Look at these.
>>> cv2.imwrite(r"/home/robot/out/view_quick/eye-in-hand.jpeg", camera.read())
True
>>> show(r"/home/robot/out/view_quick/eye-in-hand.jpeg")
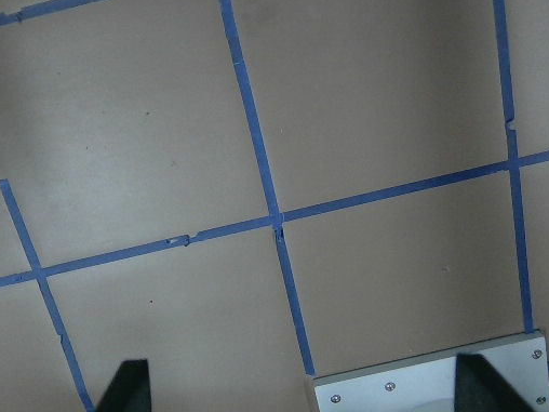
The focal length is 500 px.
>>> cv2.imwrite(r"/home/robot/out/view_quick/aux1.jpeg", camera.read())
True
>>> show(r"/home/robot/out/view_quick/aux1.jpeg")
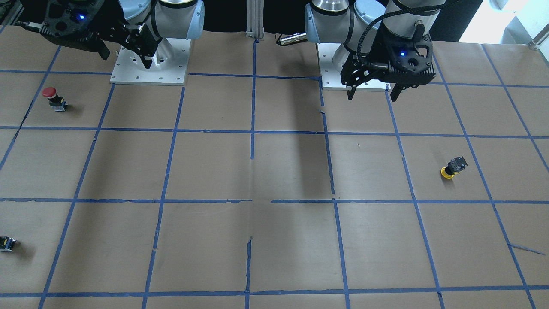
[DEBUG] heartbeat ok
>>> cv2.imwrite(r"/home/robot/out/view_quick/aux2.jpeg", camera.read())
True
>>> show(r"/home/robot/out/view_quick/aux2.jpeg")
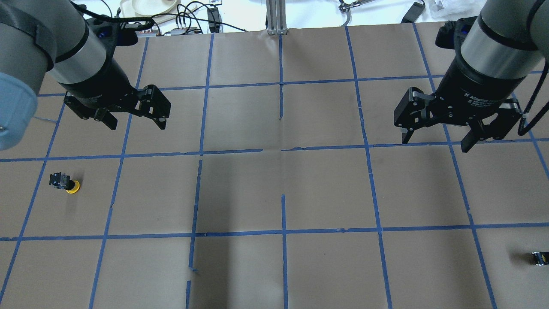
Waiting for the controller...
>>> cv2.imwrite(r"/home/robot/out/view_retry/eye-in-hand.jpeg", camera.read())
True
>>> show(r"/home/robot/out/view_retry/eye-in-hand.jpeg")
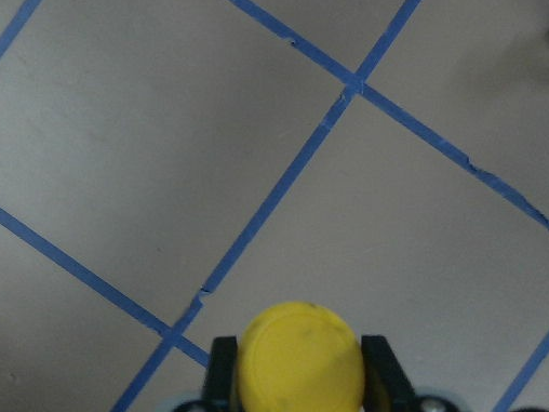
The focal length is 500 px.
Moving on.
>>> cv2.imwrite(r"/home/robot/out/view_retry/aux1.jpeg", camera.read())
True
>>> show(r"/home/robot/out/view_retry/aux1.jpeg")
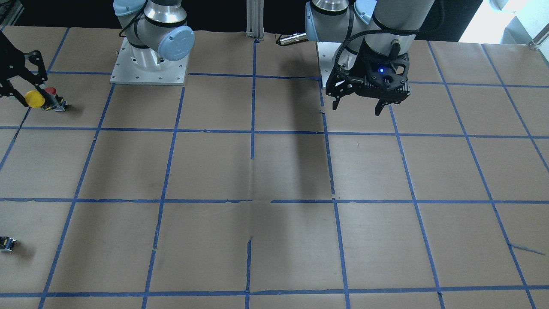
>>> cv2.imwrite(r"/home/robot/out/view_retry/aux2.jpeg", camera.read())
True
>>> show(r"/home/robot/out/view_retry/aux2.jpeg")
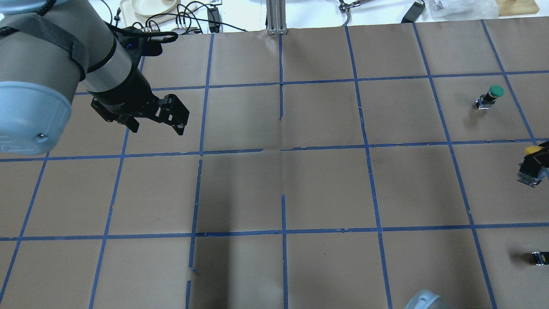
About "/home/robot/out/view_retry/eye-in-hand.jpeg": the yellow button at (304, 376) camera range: 14.2 cm
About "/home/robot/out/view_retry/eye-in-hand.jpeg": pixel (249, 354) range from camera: 14.5 cm
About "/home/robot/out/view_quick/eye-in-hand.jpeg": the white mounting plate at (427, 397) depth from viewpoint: 56.1 cm
